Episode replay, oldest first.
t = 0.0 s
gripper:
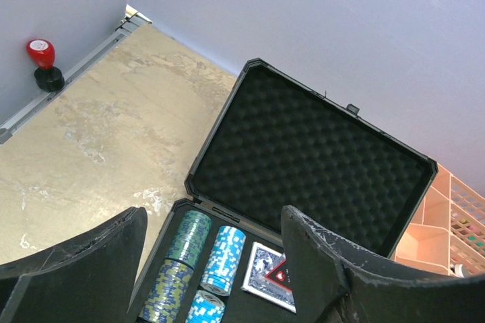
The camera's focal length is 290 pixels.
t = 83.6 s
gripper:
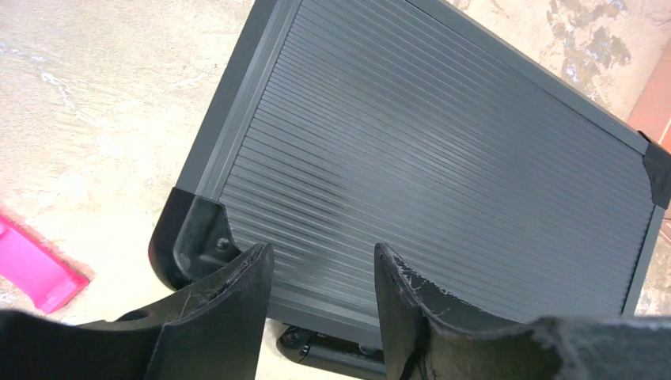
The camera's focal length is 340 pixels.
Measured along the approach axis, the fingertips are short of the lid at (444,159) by 0.067 m.
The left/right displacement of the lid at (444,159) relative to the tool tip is 0.069 m to the right.
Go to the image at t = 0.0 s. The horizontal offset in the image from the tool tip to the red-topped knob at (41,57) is 0.271 m to the left.
